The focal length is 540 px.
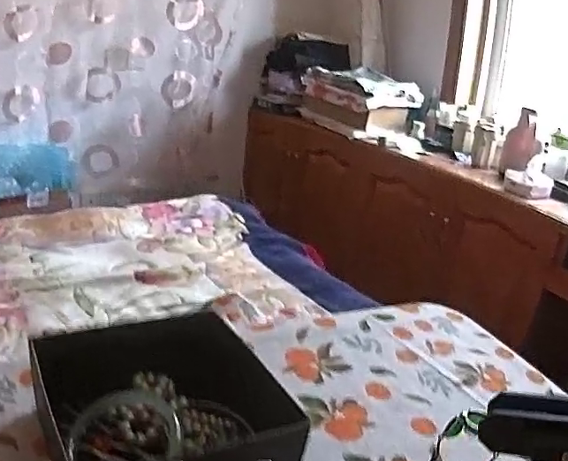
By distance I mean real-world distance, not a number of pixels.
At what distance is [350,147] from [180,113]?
29.38 inches

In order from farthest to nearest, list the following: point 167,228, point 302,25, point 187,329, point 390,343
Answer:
point 302,25 > point 167,228 > point 390,343 > point 187,329

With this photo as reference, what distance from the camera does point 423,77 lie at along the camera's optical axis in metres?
2.13

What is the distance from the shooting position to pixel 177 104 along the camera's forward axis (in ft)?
7.23

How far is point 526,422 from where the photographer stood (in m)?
0.18

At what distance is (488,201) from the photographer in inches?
58.09

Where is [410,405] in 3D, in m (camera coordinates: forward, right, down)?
(0.391, 0.098, 0.129)

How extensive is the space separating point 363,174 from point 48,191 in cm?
112.0

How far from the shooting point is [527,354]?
1.43m

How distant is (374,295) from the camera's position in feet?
6.18

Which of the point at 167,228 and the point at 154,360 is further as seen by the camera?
the point at 167,228

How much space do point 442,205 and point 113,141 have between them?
4.238 ft

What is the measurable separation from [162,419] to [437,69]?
6.767 feet

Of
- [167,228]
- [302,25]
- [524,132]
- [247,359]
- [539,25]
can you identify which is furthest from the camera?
[302,25]

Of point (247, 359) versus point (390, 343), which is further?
point (390, 343)

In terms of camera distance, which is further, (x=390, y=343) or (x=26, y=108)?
(x=26, y=108)

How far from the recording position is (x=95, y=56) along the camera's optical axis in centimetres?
198.0

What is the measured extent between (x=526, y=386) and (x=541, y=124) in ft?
4.61

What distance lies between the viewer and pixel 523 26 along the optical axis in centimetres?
187.0

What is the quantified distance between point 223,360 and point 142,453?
87mm

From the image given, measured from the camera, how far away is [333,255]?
6.740 feet

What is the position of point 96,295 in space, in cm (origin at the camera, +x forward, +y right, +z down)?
(106.7, -38.4, 12.7)

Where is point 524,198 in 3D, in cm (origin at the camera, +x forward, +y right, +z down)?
(143.6, 67.7, -11.5)
